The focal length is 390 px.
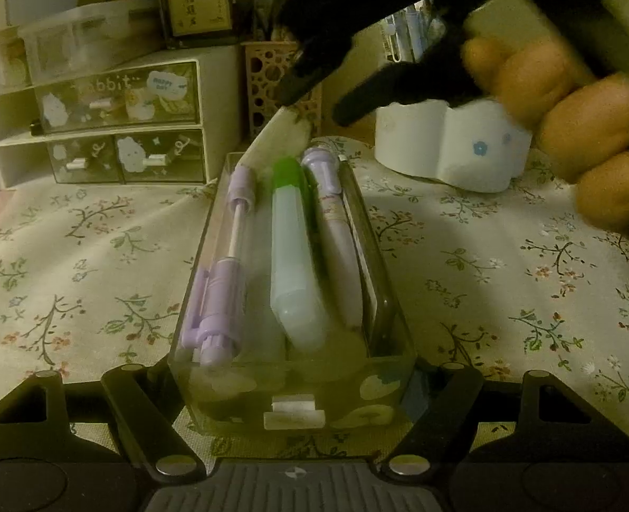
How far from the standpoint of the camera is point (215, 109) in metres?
0.271

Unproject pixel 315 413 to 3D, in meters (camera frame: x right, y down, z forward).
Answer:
(0.001, 0.046, 0.110)

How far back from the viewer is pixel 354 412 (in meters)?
0.112

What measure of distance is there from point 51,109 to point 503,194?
0.366 m

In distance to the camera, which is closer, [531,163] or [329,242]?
[329,242]

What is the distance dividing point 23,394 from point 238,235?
0.095 metres

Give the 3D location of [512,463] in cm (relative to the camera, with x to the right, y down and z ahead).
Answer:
(3.5, 3.6, 5.5)

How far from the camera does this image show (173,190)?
0.883 ft

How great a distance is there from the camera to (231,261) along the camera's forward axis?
0.129m

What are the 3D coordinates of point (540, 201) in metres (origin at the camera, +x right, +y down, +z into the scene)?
(0.188, -0.045, 0.287)

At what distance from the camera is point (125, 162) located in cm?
27.1

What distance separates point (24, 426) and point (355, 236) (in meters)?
0.125

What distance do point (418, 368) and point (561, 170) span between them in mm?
68

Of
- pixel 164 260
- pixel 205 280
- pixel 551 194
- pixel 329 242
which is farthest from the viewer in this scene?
pixel 551 194

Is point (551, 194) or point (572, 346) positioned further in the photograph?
point (551, 194)

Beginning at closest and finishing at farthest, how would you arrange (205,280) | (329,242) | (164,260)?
(205,280) → (329,242) → (164,260)

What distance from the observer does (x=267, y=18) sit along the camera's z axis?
0.317 m

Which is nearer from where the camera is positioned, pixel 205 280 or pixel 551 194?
pixel 205 280

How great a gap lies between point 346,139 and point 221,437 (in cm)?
26.9

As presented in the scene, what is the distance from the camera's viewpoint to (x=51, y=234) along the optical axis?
22.3 cm

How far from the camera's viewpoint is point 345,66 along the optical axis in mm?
363

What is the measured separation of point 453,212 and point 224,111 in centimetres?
19.0

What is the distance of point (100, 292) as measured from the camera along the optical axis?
0.182 m
